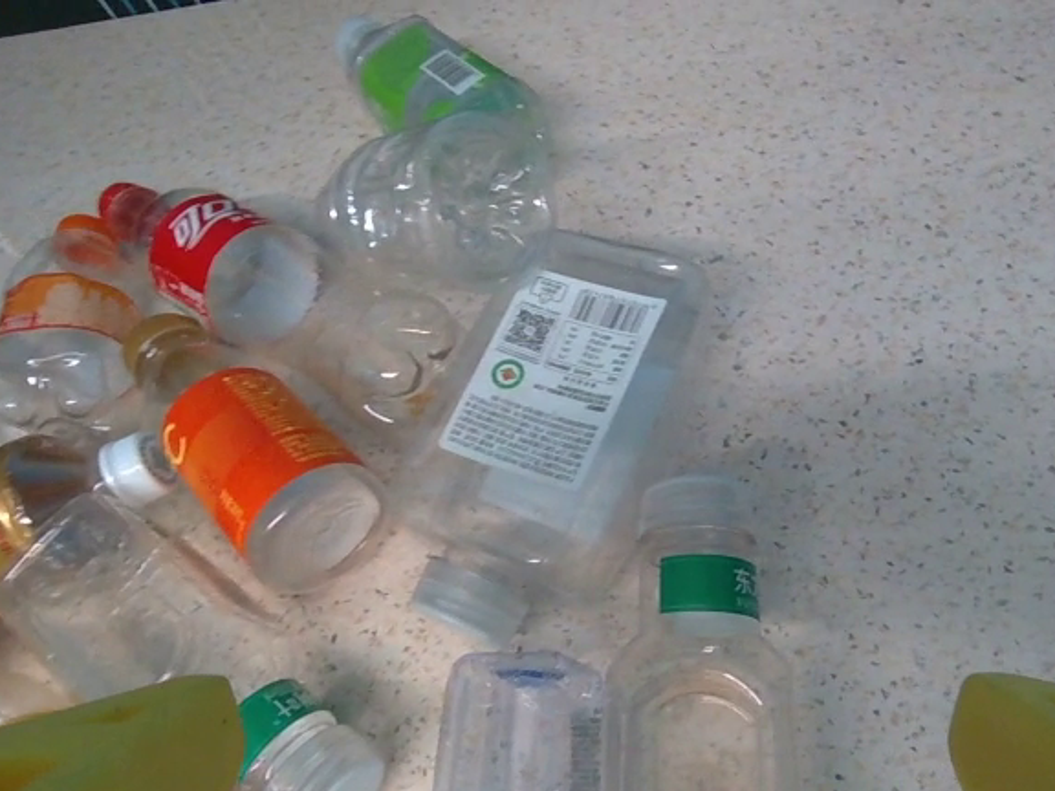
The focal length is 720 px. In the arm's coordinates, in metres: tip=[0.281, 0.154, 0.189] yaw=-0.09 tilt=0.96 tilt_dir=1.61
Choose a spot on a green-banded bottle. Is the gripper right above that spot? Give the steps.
Green-banded bottle: pixel (698, 715)
Going straight down, the gripper lands at: (688, 782)
Error right in the picture: about 0.005 m
Error up in the picture: about 0.022 m
Picture right, in the arm's axes = (cos(yaw), sin(yaw)) = (cos(-0.09), sin(-0.09)) = (0.996, -0.090)
Picture up, in the arm's axes = (-sin(yaw), cos(yaw)) = (0.090, 0.996)
Move = error right * picture right + error up * picture up = 0.005 * (0.996, -0.090) + 0.022 * (0.090, 0.996) = (0.007, 0.021) m
Target = tip + move = (0.281, 0.154) + (0.007, 0.021) = (0.288, 0.175) m
Length of the move = sqrt(0.007^2 + 0.021^2) = 0.022 m
Lined up (within 0.02 m)? 0.022 >= 0.02, so no
